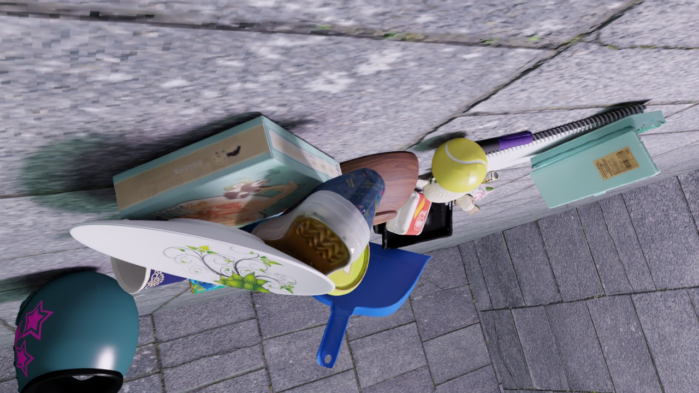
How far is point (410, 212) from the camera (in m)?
0.844
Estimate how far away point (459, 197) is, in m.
0.751
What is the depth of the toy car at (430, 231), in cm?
97.5
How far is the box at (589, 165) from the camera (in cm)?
71.6
